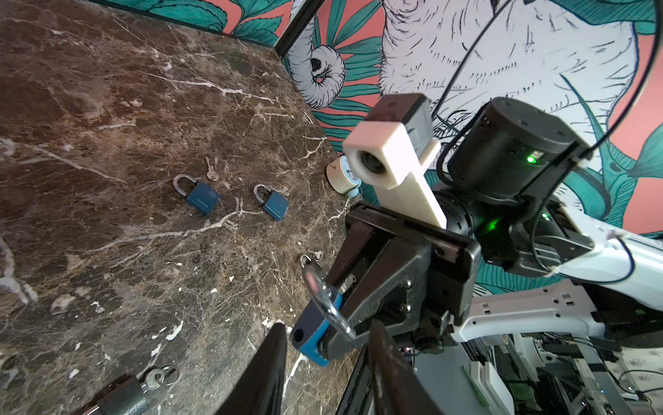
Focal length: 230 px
Where does the padlock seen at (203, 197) lie, in cm, relative to the point between the gripper's closed fingertips? Use camera axes x forward, y right, z down.
=> (24.7, -17.6, -5.4)
in camera coordinates (x forward, y right, z down), what is the position of the key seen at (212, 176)? use cm.
=> (38.1, -18.3, -3.6)
